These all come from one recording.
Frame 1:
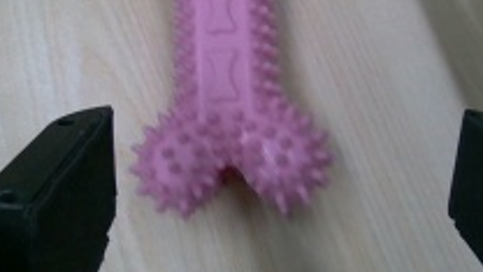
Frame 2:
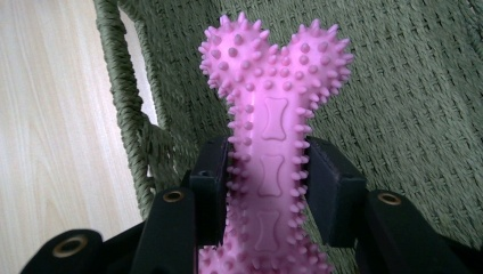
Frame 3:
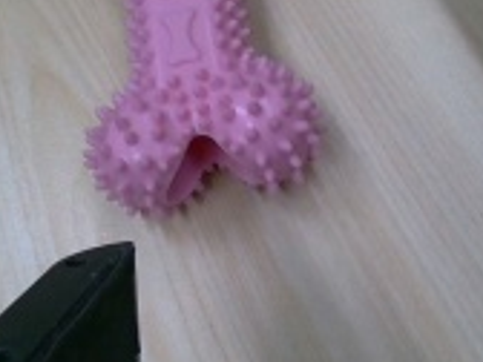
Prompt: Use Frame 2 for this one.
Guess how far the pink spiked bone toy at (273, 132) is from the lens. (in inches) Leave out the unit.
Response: 3.0

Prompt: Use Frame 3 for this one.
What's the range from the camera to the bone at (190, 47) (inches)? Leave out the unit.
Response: 6.2

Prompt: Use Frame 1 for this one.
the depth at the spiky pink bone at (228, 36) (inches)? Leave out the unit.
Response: 5.9

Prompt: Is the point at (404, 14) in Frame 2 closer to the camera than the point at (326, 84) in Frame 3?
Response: no

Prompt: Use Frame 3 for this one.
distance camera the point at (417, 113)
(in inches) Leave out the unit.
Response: 6.7

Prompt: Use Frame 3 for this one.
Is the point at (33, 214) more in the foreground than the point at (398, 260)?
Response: no

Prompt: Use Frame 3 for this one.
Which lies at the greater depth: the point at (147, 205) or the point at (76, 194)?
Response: point at (76, 194)

